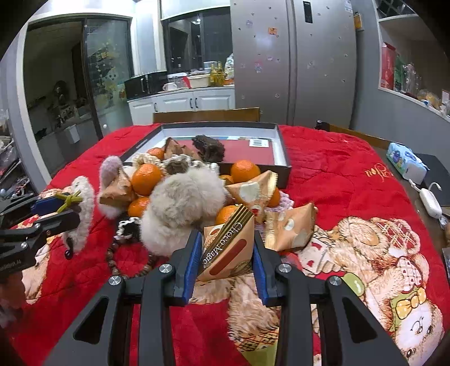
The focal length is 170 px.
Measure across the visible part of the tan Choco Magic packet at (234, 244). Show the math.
True size ≈ 3.1 cm
Endpoints: (204, 241), (253, 246)
Apparent size = √((253 − 204)² + (246 − 241)²) = 49 px
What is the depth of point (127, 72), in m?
1.60
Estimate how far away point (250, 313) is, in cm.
12.3
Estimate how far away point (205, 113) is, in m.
0.72
